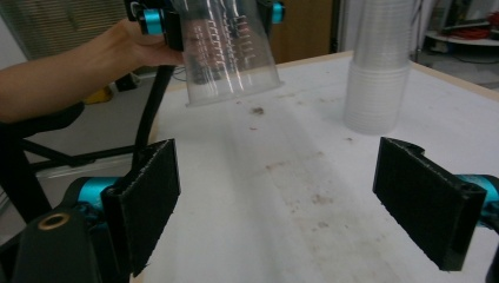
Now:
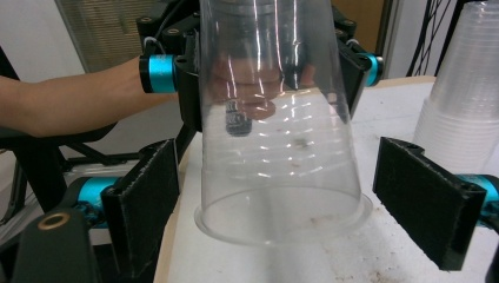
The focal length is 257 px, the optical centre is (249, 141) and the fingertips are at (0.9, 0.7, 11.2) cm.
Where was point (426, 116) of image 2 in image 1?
[352, 74]
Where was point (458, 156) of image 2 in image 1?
[378, 104]
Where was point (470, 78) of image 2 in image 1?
[378, 36]
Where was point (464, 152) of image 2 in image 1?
[382, 99]
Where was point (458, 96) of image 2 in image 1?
[371, 53]
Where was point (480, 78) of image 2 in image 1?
[385, 36]
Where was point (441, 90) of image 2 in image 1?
[360, 51]
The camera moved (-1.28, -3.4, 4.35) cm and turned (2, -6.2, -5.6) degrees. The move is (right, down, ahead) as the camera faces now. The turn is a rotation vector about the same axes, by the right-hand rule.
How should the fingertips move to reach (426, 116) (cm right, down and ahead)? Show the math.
In image 1: (352, 74)
Lens distortion: small
With the camera's turn undone = (352, 74) rotated by (-2, 6.2, 5.6) degrees = (391, 92)
Parallax in x = 391 - 426 = -35 px
Pixels from centre = 391 - 249 = 142 px
Depth = (focal length * move right - pixels from centre * move ahead) / parallax = (257 * (-1.28) - 142 * 4.35) / (-35) = (-328.96 - 617.7) / (-35) = -946.66 / (-35) = 27.0 cm
Right of the camera: about 18.8 cm
Down from the camera: about -2.7 cm
From the fingertips = (right, down, depth) - fingertips = (18.8, -2.7, 27.0) - (0.9, 0.7, 11.2) = (17.9, -3.4, 15.8) cm
Between the fingers? no
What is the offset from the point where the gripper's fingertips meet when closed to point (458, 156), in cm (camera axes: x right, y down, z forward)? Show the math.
In image 1: (378, 104)
Lens distortion: small
With the camera's turn undone = (378, 104) rotated by (-2, 6.2, 5.6) degrees = (417, 126)
Parallax in x = 417 - 458 = -41 px
Pixels from centre = 417 - 249 = 168 px
Depth = (focal length * move right - pixels from centre * move ahead) / parallax = (257 * (-1.28) - 168 * 4.35) / (-41) = (-328.96 - 730.8) / (-41) = -1059.76 / (-41) = 25.8 cm
Right of the camera: about 21.2 cm
Down from the camera: about 1.5 cm
From the fingertips = (right, down, depth) - fingertips = (21.2, 1.5, 25.8) - (0.9, 0.7, 11.2) = (20.3, 0.8, 14.6) cm
Between the fingers? no
